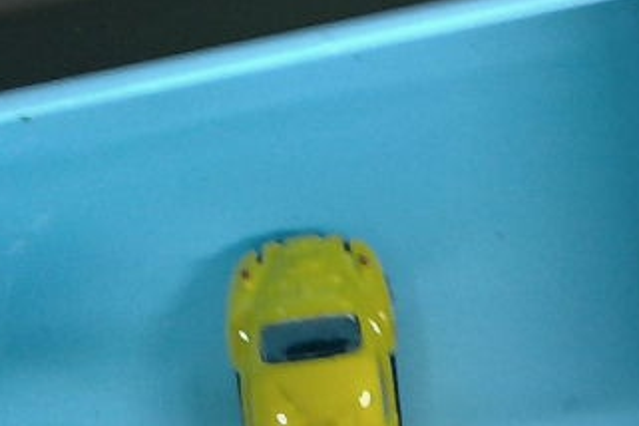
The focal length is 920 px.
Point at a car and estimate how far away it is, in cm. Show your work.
Location: (307, 311)
Edges: (244, 423), (400, 403)
Apparent size = √((400 - 244)² + (423 - 403)²) = 157 px
Real size ≈ 4.4 cm
Distance = focal length · real size / apparent size = 920 · 4.4 / 157 = 25.8 cm
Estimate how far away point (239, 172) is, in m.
0.267
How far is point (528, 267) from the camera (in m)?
0.276
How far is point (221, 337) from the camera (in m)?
0.273
